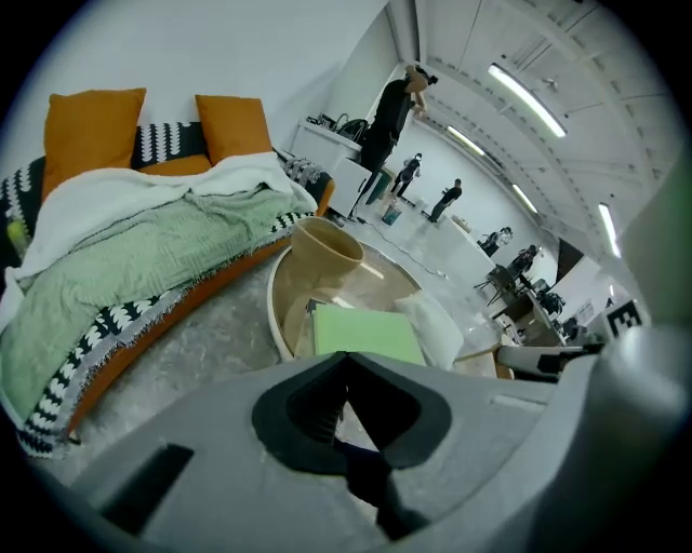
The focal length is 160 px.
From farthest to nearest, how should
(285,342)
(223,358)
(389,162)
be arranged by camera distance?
(389,162), (223,358), (285,342)

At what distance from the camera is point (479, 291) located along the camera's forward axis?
2.687m

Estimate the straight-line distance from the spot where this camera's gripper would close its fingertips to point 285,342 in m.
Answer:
0.234

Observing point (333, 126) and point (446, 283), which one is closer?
point (333, 126)

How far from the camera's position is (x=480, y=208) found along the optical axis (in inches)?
168.31

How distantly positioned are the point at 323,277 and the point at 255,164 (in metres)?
0.722

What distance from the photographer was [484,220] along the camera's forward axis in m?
4.381

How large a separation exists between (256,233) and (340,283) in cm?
36.1

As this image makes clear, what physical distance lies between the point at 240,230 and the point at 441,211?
555.6 cm

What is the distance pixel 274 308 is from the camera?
32.4 cm

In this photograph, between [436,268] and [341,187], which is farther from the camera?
[436,268]

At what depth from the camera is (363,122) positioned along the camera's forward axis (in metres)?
1.238

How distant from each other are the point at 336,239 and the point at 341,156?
1.061 m

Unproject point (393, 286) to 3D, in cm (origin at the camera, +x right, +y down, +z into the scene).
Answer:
(18.7, 5.8, 65.1)

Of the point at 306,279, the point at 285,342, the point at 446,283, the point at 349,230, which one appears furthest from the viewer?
the point at 446,283

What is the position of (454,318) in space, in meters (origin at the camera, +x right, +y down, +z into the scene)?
(1.172, 0.498, 1.562)

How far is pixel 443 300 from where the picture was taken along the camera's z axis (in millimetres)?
1699

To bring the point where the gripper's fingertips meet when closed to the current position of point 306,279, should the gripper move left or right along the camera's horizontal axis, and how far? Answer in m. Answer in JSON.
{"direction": "left", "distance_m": 0.124}

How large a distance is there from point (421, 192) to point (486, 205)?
2239 mm

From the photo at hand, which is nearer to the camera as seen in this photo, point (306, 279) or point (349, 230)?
point (306, 279)

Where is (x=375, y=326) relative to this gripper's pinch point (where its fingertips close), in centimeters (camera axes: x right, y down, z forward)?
(5.2, 6.1, 22.1)

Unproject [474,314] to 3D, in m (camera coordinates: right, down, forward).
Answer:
(1.742, 0.582, 1.877)

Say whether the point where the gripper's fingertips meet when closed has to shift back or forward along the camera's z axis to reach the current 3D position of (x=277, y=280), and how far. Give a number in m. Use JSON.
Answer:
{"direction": "forward", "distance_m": 0.276}

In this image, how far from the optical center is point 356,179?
1237mm

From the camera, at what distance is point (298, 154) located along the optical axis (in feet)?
3.999

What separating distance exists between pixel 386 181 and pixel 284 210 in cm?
227.9

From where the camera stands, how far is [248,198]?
0.574 m
